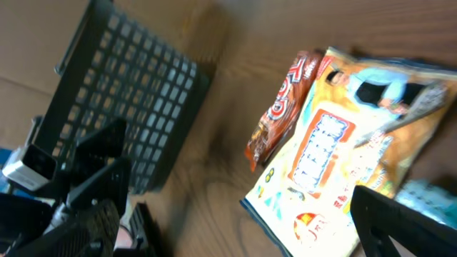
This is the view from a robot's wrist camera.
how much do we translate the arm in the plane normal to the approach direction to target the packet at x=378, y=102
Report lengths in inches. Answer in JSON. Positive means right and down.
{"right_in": 4.9, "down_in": -0.4}
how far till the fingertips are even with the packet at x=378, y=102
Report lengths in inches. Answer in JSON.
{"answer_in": 4.4}
